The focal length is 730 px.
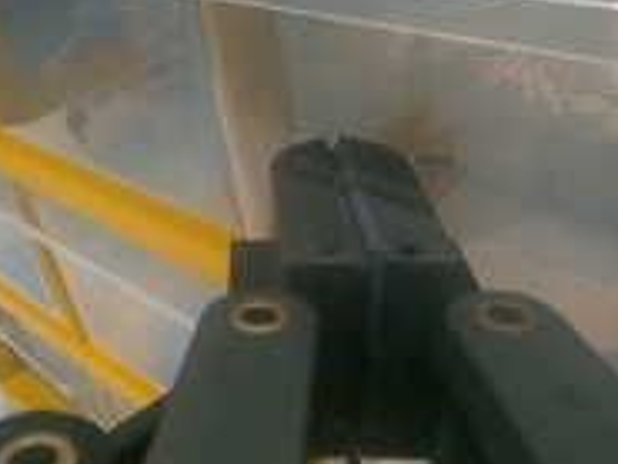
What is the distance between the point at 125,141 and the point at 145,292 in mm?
48

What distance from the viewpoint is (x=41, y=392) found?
396 mm

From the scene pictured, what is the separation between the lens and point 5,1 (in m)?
0.174

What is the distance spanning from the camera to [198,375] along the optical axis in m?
0.063

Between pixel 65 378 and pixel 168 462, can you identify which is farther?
pixel 65 378

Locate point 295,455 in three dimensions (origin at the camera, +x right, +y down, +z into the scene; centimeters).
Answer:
(-0.1, 1.7, 5.6)

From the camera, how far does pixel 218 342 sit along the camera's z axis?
0.067 m

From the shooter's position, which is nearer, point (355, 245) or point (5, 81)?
point (355, 245)

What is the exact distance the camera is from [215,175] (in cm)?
15.5

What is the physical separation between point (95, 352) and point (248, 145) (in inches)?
6.54

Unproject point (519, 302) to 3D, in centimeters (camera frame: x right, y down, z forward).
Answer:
(2.1, 0.7, 7.5)

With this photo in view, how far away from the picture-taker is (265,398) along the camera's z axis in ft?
0.200

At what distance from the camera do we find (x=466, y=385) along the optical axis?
0.223ft

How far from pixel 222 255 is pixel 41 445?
102mm

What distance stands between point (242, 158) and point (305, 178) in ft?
0.143

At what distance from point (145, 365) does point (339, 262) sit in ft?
0.618

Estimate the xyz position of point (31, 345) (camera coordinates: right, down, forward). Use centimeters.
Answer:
(-12.0, 4.9, 31.2)

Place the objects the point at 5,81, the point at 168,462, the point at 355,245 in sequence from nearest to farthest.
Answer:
the point at 168,462, the point at 355,245, the point at 5,81

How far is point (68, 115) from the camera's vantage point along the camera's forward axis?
0.607 feet

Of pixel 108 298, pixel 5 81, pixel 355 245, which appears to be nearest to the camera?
pixel 355 245

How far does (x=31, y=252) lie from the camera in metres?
0.260

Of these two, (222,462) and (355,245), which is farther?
(355,245)

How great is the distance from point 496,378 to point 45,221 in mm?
186
